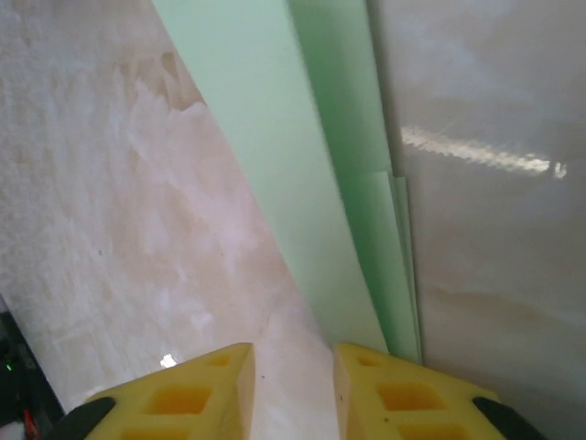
Please report the distance between the lens and the spot at column 176, row 121. Use inches. Answer: 5.3 in
How far from the spot at column 184, row 407 is the spot at column 206, row 229 in inches? Answer: 2.6 in
What is the true 3D distance from the spot at column 281, row 419 to the spot at column 195, row 146 in inches? Answer: 3.7 in
